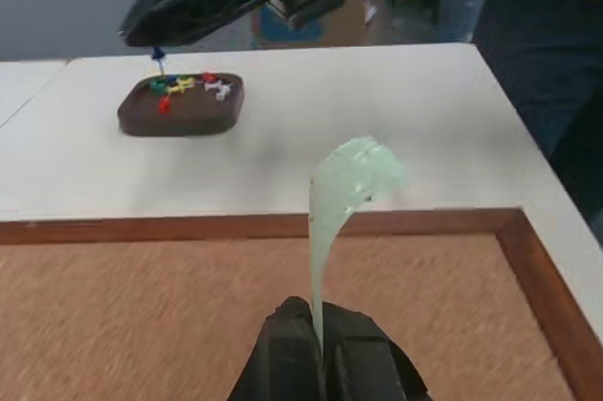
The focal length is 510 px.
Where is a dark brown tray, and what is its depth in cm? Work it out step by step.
Pixel: (179, 122)
Opposite edges: (119, 108), (240, 103)
Size in the image = √((240 - 119)² + (108 - 103)²) = 121 px
Real size ≈ 9.2 cm
Distance from the camera = focal length · real size / size in the image = 510 · 9.2 / 121 = 38.8 cm
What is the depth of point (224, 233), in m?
0.253
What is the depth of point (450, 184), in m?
0.294
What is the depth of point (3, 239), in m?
0.262
